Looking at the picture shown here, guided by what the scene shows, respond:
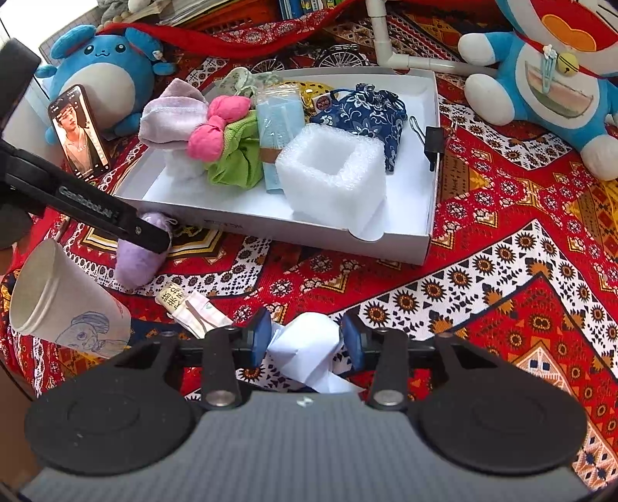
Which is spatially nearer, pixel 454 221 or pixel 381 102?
pixel 454 221

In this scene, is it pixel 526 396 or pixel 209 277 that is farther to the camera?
pixel 209 277

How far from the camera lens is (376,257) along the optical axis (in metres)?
0.186

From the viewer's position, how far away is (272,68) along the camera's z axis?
0.362 m

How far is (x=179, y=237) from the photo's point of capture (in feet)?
0.798

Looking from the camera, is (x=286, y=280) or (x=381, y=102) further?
(x=381, y=102)

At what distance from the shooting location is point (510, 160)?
0.204 m

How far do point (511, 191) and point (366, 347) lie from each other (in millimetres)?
189

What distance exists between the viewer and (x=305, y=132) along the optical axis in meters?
0.187

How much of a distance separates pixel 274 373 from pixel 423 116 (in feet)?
0.864

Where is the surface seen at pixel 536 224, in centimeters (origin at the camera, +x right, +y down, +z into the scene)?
(17.3, -1.7, 16.5)

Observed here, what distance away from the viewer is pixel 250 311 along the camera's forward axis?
0.618ft

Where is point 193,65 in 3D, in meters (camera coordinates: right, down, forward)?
(-0.199, -0.320, 0.408)

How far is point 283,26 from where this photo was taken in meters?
0.317

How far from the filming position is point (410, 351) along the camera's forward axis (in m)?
0.085

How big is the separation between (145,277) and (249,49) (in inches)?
13.53

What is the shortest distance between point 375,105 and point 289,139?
8.3 centimetres
